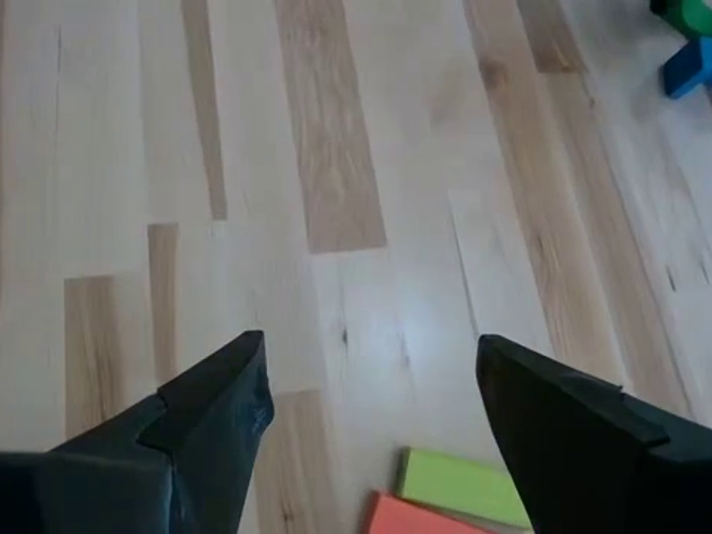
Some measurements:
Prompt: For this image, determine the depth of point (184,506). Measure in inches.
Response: 2.4 in.

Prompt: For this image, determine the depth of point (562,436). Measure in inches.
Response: 3.0 in.

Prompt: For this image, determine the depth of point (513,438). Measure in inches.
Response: 3.6 in.

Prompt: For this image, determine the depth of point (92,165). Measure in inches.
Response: 10.3 in.

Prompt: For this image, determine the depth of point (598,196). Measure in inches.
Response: 12.6 in.

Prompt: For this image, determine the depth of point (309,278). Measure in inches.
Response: 10.6 in.

